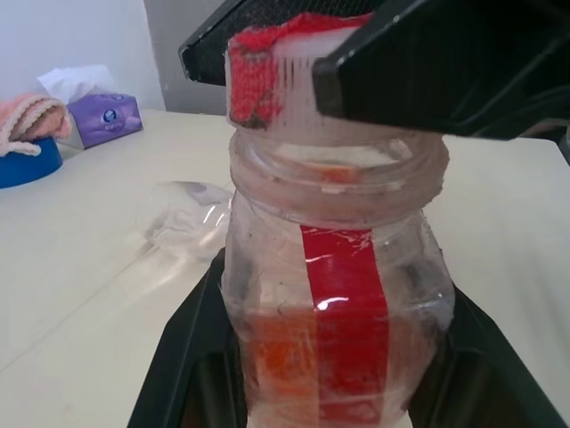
Looking through the camera, the point at (566, 284) is about twenty-six centimetres away.
Looking through the camera, the point at (209, 211) is about twenty-nine centimetres away.
Looking through the camera, the drink @ (295, 358) is about six centimetres away.
